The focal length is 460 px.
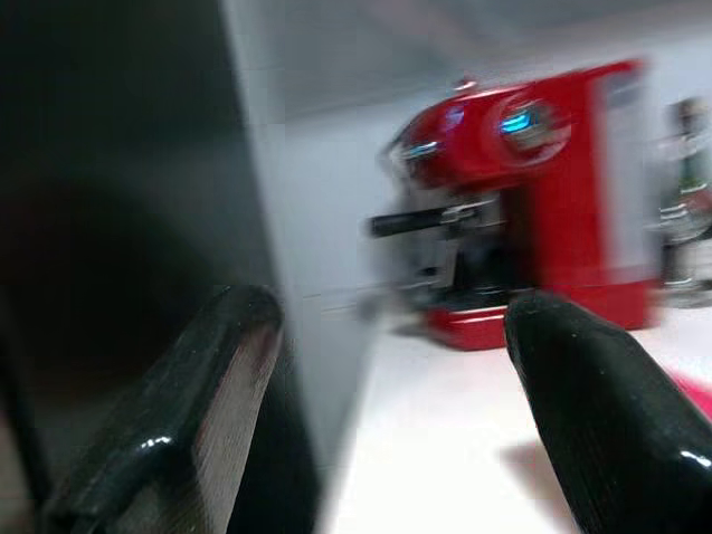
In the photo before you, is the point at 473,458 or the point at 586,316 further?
the point at 473,458

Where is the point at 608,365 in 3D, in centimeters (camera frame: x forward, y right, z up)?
(6.7, 3.8, -1.5)

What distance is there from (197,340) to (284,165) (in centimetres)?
74.0

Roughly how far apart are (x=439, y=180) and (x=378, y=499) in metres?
0.360

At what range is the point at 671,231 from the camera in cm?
55.2

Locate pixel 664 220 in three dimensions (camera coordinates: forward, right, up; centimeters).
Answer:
(56.3, 39.2, 5.9)

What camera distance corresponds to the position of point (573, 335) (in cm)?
7.6

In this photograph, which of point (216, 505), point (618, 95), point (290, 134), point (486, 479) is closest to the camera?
point (216, 505)

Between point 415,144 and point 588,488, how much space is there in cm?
49.2

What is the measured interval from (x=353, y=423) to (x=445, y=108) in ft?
1.121

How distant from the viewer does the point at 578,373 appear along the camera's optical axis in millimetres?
72

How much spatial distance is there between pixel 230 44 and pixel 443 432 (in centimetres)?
67.5

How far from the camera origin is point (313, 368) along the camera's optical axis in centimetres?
80.3

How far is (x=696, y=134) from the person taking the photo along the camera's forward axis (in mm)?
587

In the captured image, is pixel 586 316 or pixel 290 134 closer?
pixel 586 316

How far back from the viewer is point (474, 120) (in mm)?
475

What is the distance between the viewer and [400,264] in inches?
30.29

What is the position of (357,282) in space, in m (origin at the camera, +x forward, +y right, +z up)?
(0.779, 0.001, -0.026)

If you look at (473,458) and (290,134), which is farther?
(290,134)

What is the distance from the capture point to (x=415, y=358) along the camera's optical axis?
1.719 ft

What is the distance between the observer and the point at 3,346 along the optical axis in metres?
0.227

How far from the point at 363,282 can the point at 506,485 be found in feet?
1.724

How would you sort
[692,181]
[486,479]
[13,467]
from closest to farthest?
[13,467], [486,479], [692,181]
